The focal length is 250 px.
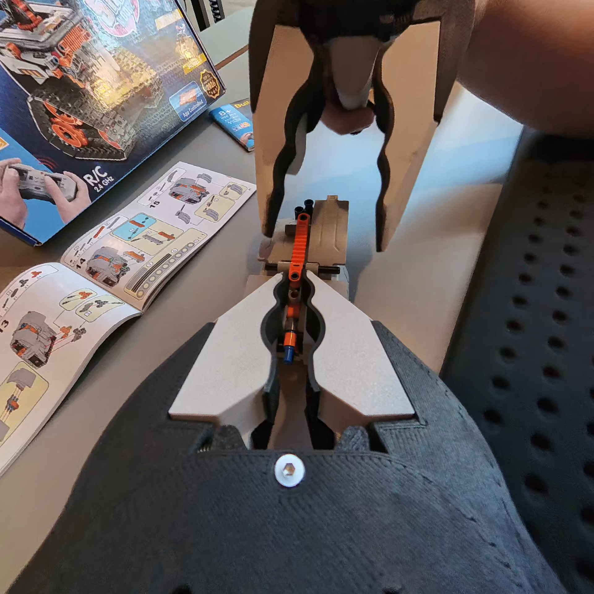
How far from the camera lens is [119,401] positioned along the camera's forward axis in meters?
0.186

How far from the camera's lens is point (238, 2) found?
9.900 ft

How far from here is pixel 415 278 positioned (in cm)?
21.5

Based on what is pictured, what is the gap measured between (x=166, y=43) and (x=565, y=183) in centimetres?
45.0

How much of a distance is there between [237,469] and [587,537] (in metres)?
0.180

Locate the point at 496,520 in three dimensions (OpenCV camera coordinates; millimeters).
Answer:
(37, 42, 47)

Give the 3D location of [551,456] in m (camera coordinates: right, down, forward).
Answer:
(0.135, 0.085, 0.132)

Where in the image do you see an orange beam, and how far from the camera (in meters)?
(299, 247), 0.159 meters

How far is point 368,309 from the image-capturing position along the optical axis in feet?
0.672

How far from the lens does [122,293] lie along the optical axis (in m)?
0.226

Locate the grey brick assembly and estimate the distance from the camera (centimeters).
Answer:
(324, 225), 16.8 centimeters

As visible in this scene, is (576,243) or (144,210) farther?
(144,210)

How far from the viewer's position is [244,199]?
11.07 inches

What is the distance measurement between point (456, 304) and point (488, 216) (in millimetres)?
109

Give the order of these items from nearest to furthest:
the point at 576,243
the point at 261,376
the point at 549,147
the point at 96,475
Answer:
1. the point at 96,475
2. the point at 261,376
3. the point at 576,243
4. the point at 549,147

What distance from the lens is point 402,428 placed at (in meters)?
0.061

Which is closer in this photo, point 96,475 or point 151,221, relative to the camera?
point 96,475

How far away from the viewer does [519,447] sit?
0.135 m

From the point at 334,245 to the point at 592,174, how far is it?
26.6 centimetres
